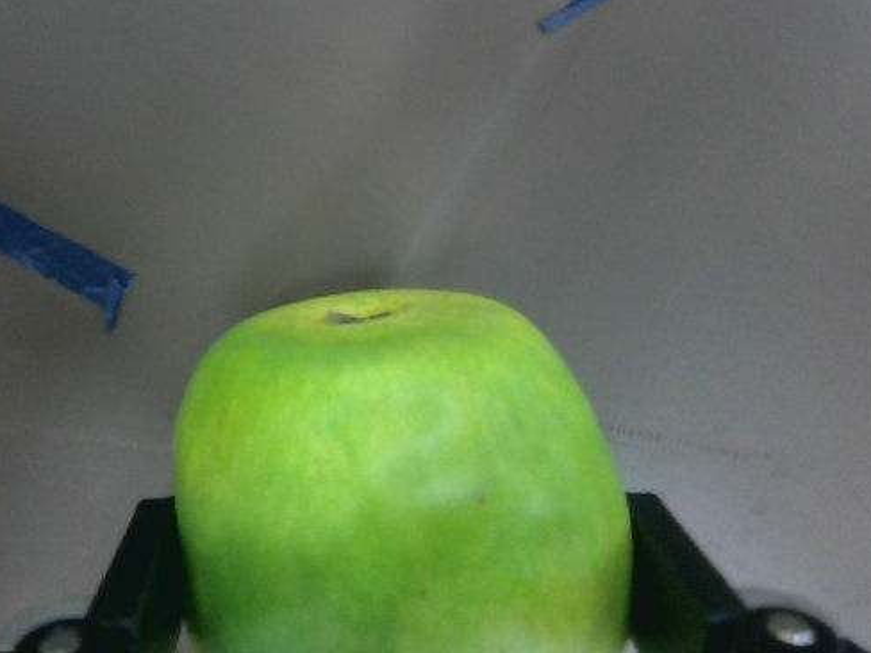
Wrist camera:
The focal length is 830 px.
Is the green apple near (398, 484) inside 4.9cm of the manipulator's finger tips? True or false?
True
